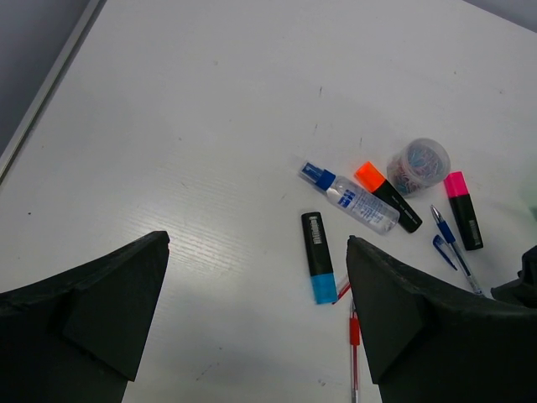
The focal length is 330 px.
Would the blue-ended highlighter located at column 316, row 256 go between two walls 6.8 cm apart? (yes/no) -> yes
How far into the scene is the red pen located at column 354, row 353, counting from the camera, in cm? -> The distance between the lens and the red pen located at column 354, row 353 is 37.1 cm.
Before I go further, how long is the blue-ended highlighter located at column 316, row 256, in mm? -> The true length of the blue-ended highlighter located at column 316, row 256, not its pixel size, is 104 mm.
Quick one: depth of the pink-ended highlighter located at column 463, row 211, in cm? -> The pink-ended highlighter located at column 463, row 211 has a depth from the camera of 42.5 cm.
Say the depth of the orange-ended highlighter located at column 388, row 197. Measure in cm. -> The orange-ended highlighter located at column 388, row 197 lies at roughly 40.9 cm from the camera.
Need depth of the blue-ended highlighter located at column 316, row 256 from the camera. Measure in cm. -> The distance between the lens and the blue-ended highlighter located at column 316, row 256 is 37.3 cm.
